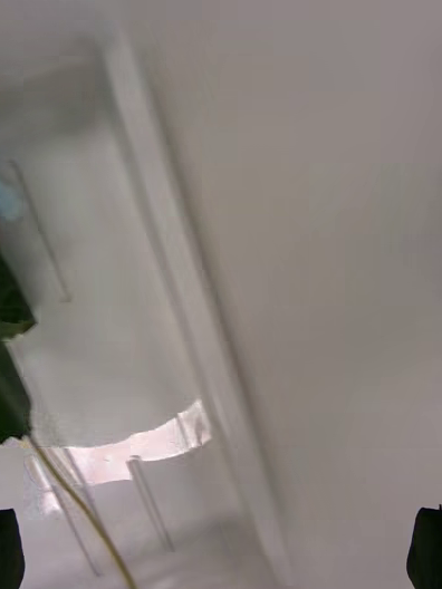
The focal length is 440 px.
Depth estimate for the point at (31, 305), please.
Answer: Its depth is about 23.3 cm.
Depth estimate for the point at (6, 243), please.
Answer: Its depth is about 22.5 cm.
Depth estimate for the point at (112, 465), please.
Answer: Its depth is about 26.2 cm.
Depth estimate for the point at (299, 461), please.
Answer: Its depth is about 29.2 cm.
Depth estimate for the point at (260, 37), please.
Answer: Its depth is about 22.9 cm.
